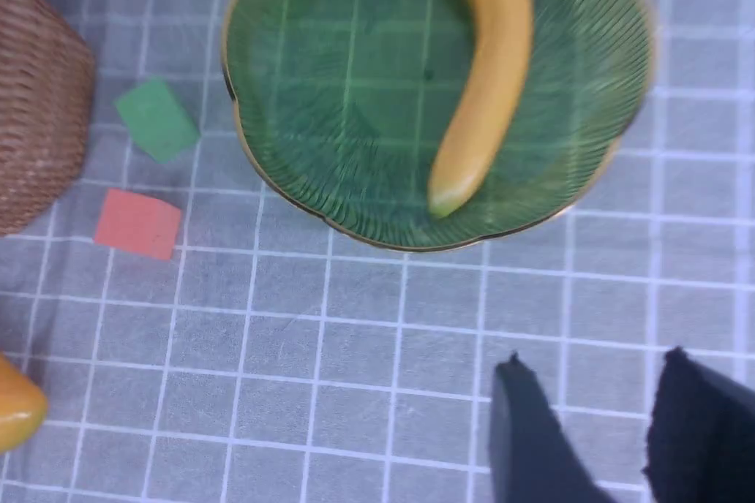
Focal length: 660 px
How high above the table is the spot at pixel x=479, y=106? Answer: 3.6 centimetres
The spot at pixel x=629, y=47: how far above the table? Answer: 3.1 centimetres
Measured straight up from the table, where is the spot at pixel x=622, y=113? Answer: 3.5 centimetres
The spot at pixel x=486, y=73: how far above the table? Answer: 3.8 centimetres
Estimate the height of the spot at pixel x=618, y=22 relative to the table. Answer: 2.9 centimetres
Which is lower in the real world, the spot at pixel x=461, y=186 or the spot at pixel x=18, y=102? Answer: the spot at pixel x=461, y=186
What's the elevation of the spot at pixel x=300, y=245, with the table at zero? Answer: 0.0 centimetres
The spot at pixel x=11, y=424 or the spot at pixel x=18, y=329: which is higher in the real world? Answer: the spot at pixel x=11, y=424
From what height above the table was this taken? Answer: 41.0 centimetres
